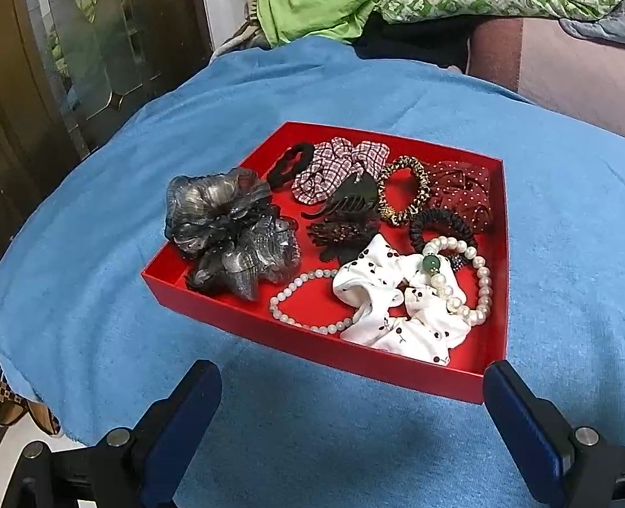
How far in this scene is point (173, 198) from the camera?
0.224m

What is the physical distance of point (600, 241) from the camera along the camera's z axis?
24.9cm

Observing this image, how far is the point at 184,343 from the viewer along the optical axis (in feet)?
0.742

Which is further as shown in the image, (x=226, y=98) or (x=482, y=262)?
(x=226, y=98)

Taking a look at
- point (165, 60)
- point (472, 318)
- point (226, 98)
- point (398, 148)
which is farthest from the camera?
point (165, 60)

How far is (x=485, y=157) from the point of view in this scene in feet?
0.977

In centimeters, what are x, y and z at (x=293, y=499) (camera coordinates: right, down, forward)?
(-1.4, 13.2, 15.3)

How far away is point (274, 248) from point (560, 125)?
51.1 cm

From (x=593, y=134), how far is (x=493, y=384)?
56.5 centimetres

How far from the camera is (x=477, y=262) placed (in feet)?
0.765

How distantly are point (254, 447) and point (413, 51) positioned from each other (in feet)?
2.364

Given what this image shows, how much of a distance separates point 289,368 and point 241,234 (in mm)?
96

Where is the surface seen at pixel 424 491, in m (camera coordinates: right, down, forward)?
(0.056, 0.127, 0.144)

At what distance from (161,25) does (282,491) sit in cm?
118.2

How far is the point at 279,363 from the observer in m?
0.209

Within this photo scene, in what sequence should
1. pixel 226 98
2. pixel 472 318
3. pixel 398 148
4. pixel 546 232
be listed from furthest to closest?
pixel 226 98 > pixel 398 148 > pixel 546 232 > pixel 472 318

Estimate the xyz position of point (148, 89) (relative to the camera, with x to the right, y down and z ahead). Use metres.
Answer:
(-0.525, -0.510, 0.903)

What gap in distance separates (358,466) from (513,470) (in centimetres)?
8.9

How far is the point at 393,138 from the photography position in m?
0.326

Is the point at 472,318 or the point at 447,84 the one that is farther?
the point at 447,84

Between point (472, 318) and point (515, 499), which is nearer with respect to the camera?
point (515, 499)

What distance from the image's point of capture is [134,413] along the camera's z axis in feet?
0.637

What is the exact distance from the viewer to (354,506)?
0.479 feet
